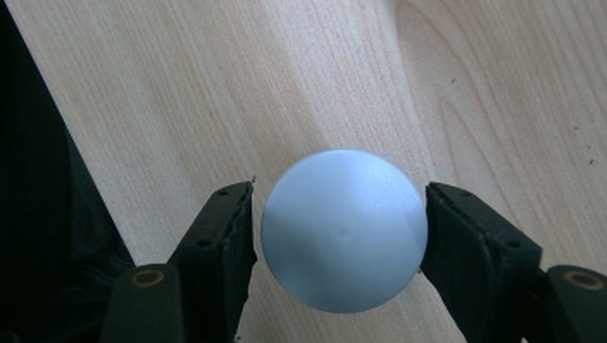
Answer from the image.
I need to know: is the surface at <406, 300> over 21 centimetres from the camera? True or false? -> false
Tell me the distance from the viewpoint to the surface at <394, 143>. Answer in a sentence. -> The surface at <394, 143> lies at roughly 14.2 centimetres from the camera.
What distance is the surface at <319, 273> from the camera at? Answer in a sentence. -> The surface at <319, 273> appears at a camera distance of 9.4 centimetres.
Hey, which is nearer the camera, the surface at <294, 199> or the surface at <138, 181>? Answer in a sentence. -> Of the two, the surface at <294, 199> and the surface at <138, 181>, the one nearest the camera is the surface at <294, 199>.
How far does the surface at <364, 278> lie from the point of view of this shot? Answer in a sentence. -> The surface at <364, 278> is at a depth of 9.3 centimetres.
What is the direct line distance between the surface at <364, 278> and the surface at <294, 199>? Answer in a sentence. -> The real-world distance between the surface at <364, 278> and the surface at <294, 199> is approximately 3.1 centimetres.
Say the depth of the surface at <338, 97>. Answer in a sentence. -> The depth of the surface at <338, 97> is 14.1 centimetres.
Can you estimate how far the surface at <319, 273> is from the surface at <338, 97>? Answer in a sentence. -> The estimated distance from the surface at <319, 273> to the surface at <338, 97> is 7.2 centimetres.
